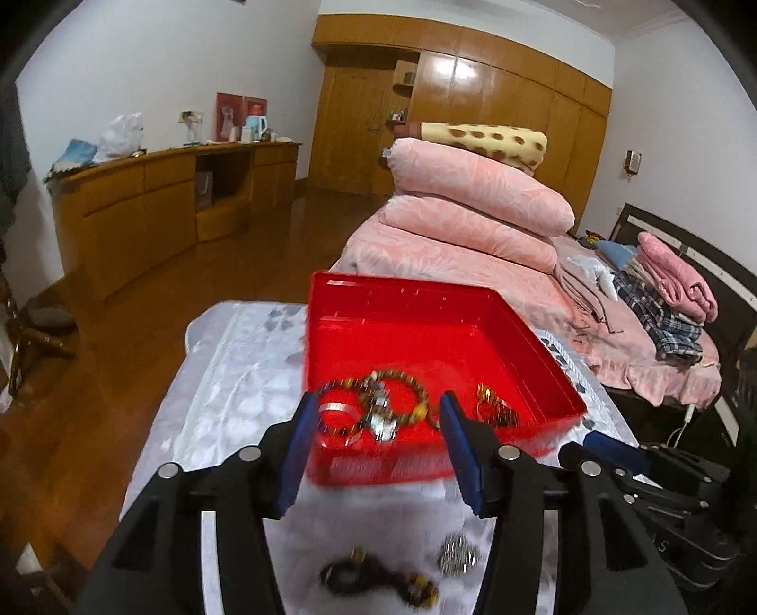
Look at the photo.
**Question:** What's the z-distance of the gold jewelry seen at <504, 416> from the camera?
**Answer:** around 26.2 centimetres

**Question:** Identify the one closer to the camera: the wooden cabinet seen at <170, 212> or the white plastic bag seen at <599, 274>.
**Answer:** the white plastic bag

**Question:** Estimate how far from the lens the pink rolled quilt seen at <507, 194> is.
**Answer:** around 76.5 centimetres

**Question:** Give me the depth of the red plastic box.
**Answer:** around 38.9 centimetres

